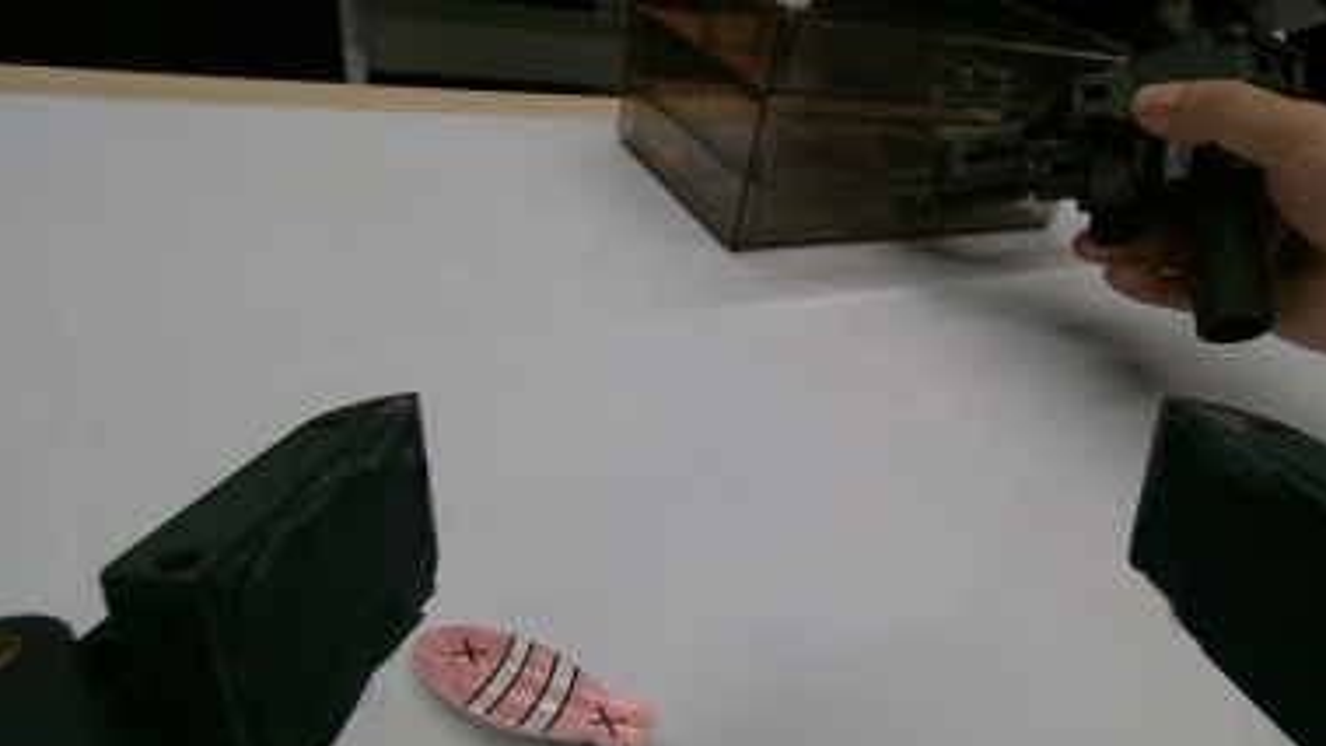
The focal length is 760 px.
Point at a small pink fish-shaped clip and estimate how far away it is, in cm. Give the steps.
Pixel: (502, 674)
Edge pixels: (516, 730), (549, 649)
Size in pixels = sqrt((549 - 516)^2 + (730 - 649)^2) = 87 px
Physical size ≈ 1.8 cm
Distance from the camera = focal length * physical size / size in pixels = 760 * 1.8 / 87 = 15.7 cm
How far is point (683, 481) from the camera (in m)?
0.227
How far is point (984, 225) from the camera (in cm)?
43.7
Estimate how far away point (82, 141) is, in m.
0.301
